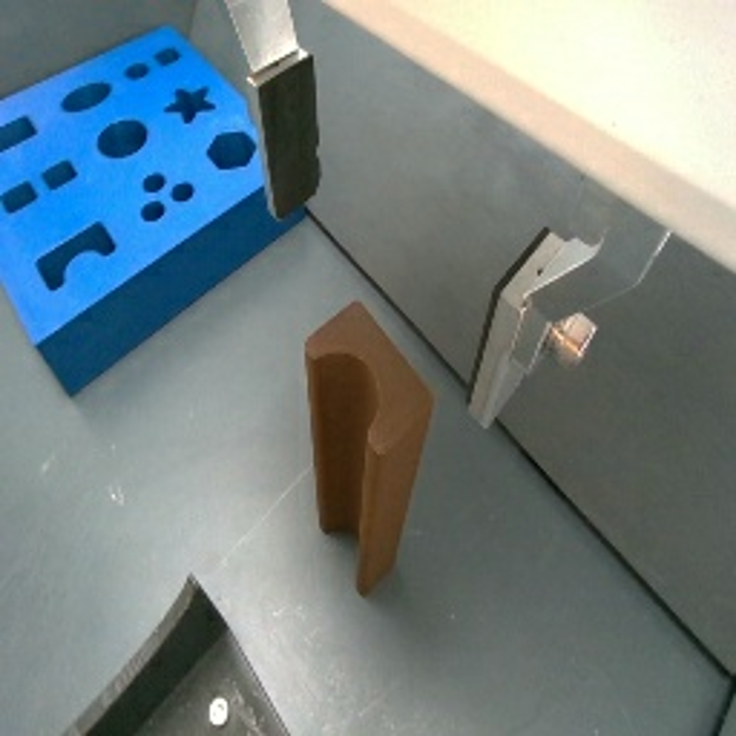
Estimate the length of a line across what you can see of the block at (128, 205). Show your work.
Physical size ~ 23.1 cm
Edges: (63, 74), (180, 308)
Size in the image = sqrt((180 - 63)**2 + (308 - 74)**2) = 262 px
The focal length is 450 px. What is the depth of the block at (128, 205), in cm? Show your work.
Distance from the camera = focal length * physical size / size in the image = 450 * 23.1 / 262 = 39.7 cm
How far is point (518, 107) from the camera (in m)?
0.077
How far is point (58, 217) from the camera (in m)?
0.345
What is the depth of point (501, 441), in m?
0.331
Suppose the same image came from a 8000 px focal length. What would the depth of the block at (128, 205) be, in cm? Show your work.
Distance from the camera = focal length * physical size / size in the image = 8000 * 23.1 / 262 = 705.3 cm
